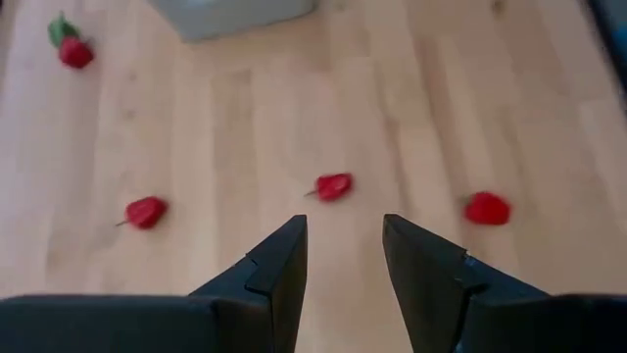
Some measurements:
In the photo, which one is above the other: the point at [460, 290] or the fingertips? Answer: The fingertips
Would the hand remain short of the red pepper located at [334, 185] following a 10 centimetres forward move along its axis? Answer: Yes
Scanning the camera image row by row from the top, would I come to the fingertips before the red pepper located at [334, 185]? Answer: No
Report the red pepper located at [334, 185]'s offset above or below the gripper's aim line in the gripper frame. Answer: Down 5.1 centimetres
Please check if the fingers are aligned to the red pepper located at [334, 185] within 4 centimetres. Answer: No
